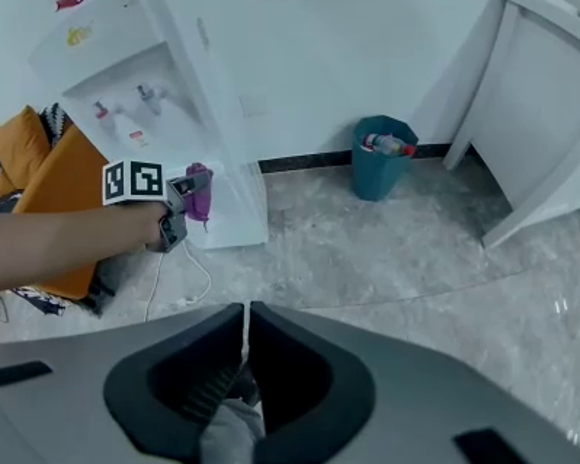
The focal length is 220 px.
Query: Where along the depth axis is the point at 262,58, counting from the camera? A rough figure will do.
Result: 21 inches
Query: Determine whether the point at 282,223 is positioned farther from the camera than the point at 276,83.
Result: yes
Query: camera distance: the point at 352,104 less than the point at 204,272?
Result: yes
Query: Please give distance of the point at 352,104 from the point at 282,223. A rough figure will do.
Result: 21 inches
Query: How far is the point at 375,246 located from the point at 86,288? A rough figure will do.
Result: 46 inches
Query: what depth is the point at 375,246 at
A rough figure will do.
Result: 33 inches
